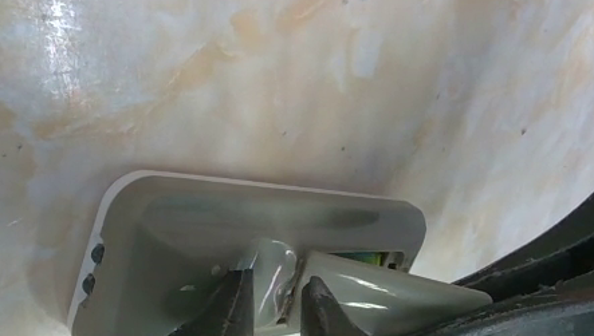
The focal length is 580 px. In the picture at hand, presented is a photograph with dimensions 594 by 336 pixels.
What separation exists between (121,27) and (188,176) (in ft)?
0.14

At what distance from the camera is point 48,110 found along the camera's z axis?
0.12 meters

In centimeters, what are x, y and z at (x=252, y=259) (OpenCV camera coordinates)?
(-1.2, 2.4, 15.0)

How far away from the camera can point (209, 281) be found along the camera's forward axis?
142 millimetres

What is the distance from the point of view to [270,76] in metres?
0.15

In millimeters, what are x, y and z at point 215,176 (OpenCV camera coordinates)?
(-22, 2, 156)

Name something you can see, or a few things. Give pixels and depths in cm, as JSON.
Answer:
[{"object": "grey wedge", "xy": [385, 289], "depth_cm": 16.5}]

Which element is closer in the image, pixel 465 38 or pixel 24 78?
pixel 24 78

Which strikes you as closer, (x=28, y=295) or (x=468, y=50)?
(x=28, y=295)

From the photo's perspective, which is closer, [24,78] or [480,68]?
[24,78]

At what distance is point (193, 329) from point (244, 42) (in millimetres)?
73

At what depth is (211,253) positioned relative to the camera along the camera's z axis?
5.55 inches

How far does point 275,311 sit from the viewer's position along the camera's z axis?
16.2cm

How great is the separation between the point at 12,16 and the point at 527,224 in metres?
0.34

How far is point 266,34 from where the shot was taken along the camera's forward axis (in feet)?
0.49

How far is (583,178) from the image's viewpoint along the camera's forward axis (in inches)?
16.34

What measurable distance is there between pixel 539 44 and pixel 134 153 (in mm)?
202

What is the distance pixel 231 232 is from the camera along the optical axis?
0.14m
